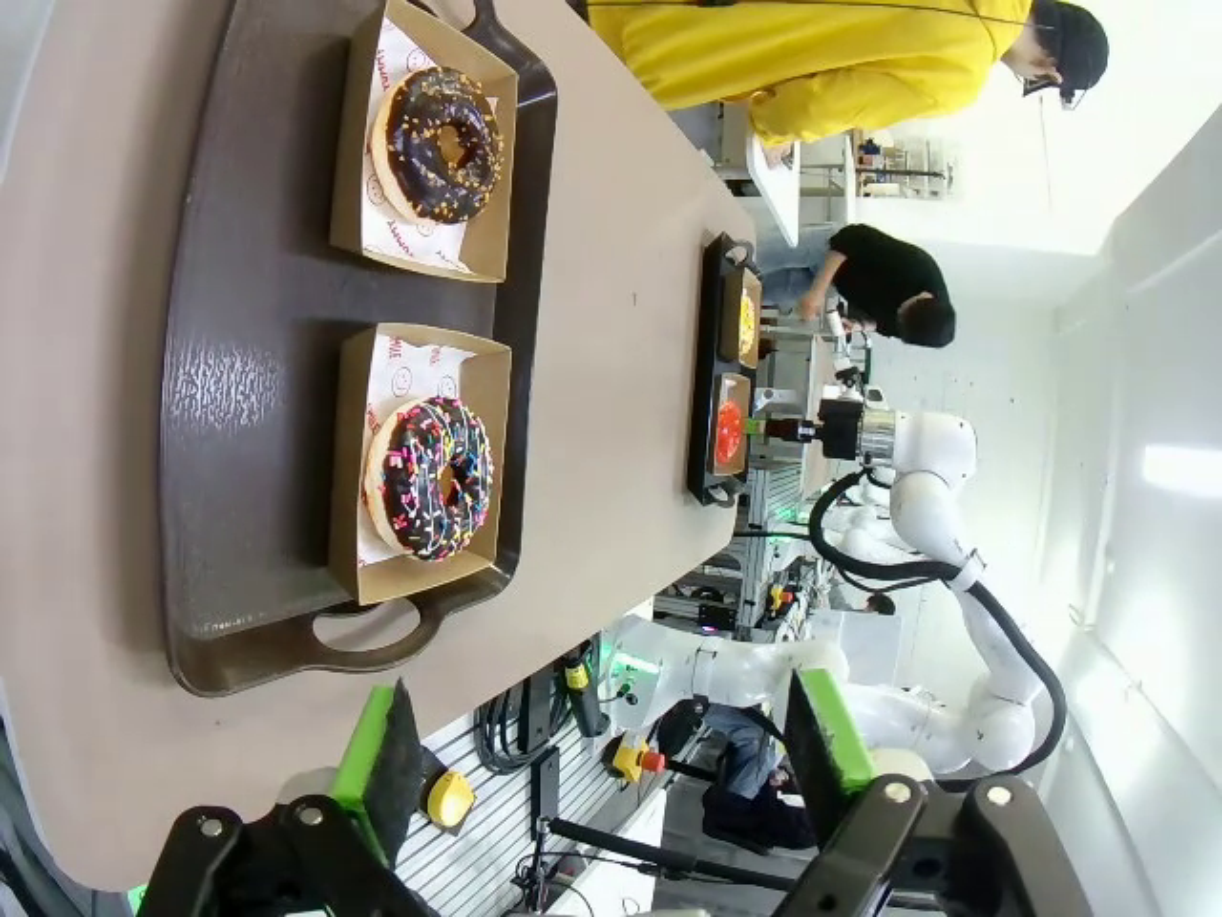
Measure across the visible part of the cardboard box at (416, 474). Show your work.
Real span ≈ 15.1 cm
Edge pixels: (408, 594), (428, 328)
Apparent span = √((428 − 408)² + (594 − 328)²) = 267 px
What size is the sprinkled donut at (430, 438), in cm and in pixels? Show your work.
Real span ≈ 8.9 cm
Edge pixels: (419, 557), (435, 397)
Apparent span = √((435 − 419)² + (557 − 397)²) = 161 px
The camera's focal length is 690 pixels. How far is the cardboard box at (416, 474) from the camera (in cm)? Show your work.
Distance = focal length × real span / apparent span = 690 × 15.1 / 267 = 39.0 cm
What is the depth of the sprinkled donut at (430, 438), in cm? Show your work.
Distance = focal length × real span / apparent span = 690 × 8.9 / 161 = 38.1 cm
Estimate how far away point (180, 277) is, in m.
0.25
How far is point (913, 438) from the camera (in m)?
0.93
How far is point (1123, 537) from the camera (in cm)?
314.4
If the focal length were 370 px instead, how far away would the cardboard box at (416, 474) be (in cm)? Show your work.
Distance = focal length × real span / apparent span = 370 × 15.1 / 267 = 20.9 cm
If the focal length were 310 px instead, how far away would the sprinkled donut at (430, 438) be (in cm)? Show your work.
Distance = focal length × real span / apparent span = 310 × 8.9 / 161 = 17.1 cm
